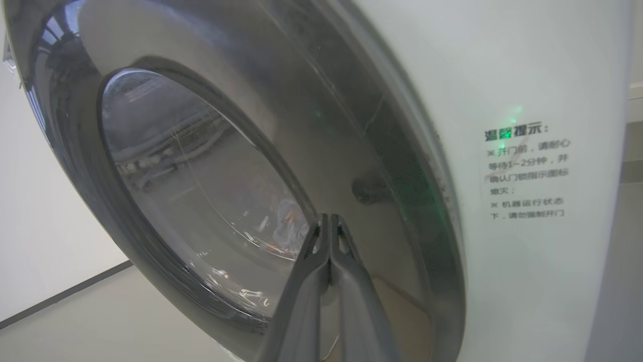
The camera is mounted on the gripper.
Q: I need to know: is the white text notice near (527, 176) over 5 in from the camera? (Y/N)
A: N.
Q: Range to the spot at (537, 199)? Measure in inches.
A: 3.6 in.
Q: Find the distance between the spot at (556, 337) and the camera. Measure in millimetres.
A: 112 mm.
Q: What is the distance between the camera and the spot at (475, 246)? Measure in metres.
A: 0.106 m.
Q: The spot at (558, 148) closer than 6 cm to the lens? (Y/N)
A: N.
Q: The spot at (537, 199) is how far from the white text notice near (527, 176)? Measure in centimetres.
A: 1.1 cm.
